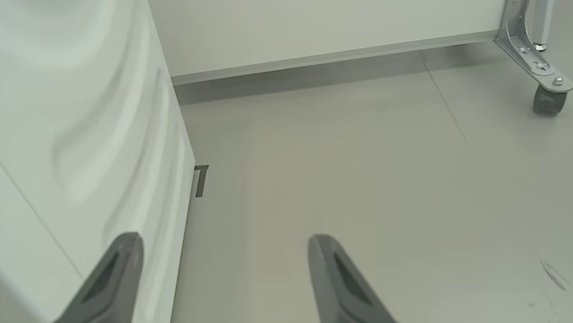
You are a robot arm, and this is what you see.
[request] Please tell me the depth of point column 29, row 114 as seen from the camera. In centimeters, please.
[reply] ~26cm
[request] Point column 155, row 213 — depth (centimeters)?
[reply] ~48cm
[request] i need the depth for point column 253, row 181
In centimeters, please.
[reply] ~69cm
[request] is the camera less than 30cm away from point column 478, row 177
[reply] No
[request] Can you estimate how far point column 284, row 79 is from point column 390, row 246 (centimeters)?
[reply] ~48cm
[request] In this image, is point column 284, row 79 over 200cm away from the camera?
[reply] No
